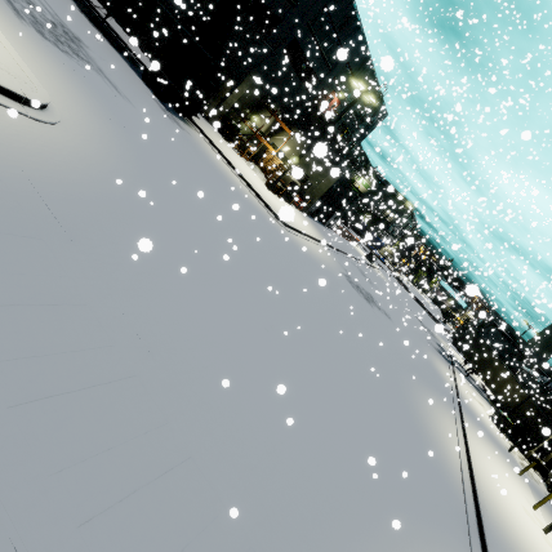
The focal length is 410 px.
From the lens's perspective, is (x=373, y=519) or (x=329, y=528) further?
(x=373, y=519)

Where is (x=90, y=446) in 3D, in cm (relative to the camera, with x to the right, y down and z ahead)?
(-204, 192, 490)

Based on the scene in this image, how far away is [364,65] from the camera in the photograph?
4063 centimetres

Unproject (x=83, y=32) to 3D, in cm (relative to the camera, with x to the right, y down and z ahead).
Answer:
(-994, -1279, 2292)

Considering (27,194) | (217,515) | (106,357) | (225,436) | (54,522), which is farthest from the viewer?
(27,194)

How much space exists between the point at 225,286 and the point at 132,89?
15.2 meters

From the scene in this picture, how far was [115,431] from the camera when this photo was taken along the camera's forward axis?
17.4ft

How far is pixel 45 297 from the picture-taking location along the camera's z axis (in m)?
6.20

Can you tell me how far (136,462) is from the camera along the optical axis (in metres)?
5.18

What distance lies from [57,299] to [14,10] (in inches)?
601

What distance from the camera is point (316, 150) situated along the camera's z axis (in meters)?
5.03

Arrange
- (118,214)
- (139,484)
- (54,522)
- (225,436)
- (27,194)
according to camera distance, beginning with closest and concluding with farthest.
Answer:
1. (54,522)
2. (139,484)
3. (225,436)
4. (27,194)
5. (118,214)

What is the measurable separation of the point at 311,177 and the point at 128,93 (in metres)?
20.7

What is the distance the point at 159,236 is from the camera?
1065 cm

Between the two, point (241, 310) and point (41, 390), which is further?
point (241, 310)

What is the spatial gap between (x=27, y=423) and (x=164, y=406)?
76.2 inches

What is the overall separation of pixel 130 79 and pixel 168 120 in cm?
325

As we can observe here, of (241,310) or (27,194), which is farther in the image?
(241,310)

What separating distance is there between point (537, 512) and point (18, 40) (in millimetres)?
28470

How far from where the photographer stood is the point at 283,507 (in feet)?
21.2

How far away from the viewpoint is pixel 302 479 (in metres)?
7.39

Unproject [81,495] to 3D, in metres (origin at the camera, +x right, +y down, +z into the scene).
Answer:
(-1.92, 2.22, 4.41)

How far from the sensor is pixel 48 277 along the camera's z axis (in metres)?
6.54
